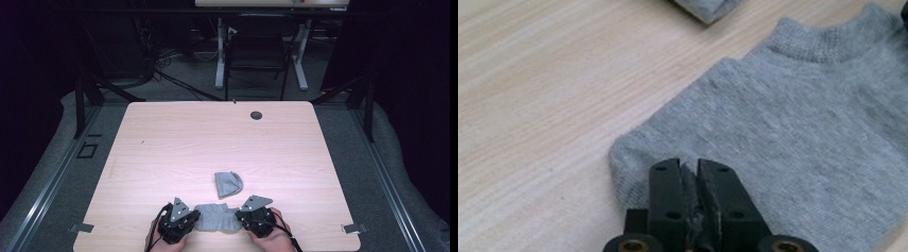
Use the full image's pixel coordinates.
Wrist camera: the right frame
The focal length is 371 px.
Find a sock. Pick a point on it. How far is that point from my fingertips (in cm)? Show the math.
Where the fingertips would meet: pixel (689, 198), depth ≈ 11.4 cm
Sock: pixel (842, 132), depth ≈ 13.2 cm
Ahead = object depth − fingertip depth = 13.2 − 11.4 = 1.8 cm
Right of the fingertips ≈ 5.6 cm
Down from the fingertips ≈ -2.2 cm
Straight-line distance = √(ahead² + right² + down²) = √(1.8² + 5.6² + (-2.2)²) = 6.3 cm
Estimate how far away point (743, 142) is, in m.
0.124
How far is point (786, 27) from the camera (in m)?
0.151
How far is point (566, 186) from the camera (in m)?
0.121
